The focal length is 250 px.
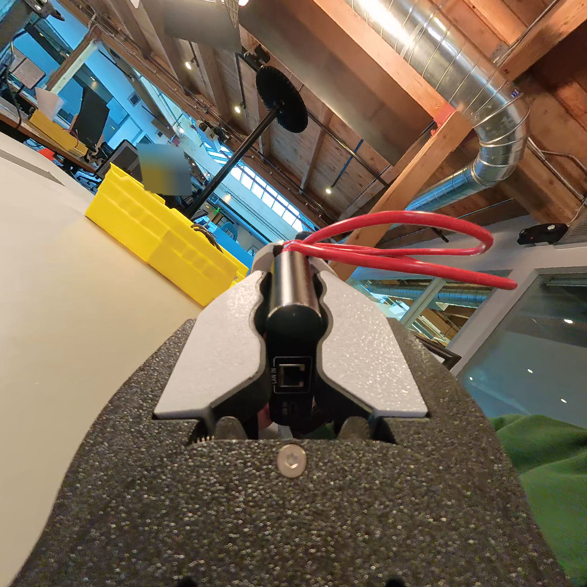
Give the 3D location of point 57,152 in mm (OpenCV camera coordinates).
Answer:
(-1692, -1010, 1767)

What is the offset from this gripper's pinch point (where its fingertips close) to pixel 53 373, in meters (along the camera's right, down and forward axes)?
(-0.141, 0.057, 0.002)

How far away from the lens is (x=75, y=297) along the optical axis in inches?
8.70

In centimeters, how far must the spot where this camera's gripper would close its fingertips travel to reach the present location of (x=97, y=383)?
14.6

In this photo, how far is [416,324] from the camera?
4415 millimetres

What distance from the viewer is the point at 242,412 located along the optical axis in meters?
0.070

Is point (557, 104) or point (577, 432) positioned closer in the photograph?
point (577, 432)

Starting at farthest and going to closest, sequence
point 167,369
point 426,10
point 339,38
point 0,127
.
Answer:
1. point 339,38
2. point 0,127
3. point 426,10
4. point 167,369

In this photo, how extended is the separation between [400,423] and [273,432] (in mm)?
232

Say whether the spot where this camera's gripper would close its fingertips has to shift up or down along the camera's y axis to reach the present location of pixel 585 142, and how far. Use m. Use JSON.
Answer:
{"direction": "up", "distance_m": 1.167}

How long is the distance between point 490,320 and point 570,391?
72.8 cm

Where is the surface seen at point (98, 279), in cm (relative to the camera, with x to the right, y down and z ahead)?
(-22.0, -1.6, 27.8)

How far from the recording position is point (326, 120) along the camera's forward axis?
140.78 inches

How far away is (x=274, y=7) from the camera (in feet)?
6.374

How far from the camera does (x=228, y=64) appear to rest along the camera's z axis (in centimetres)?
433.6

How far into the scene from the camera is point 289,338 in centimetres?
9.2

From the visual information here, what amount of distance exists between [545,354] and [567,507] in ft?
6.452

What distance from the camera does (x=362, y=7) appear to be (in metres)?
1.498

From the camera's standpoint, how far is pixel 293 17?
1.956 meters

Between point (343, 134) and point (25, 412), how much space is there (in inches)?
179.74

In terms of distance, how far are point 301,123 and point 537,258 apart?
2189 mm

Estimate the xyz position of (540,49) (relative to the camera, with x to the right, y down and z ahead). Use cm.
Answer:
(146.8, -145.2, 146.3)

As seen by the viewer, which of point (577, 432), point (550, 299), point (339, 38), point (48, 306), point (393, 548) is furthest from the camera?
point (339, 38)

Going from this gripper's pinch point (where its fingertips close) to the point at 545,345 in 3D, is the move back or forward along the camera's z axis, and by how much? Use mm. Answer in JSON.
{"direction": "forward", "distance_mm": 1509}

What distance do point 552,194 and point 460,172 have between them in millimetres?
681

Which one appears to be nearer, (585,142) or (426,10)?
(426,10)

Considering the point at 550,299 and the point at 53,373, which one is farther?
the point at 550,299
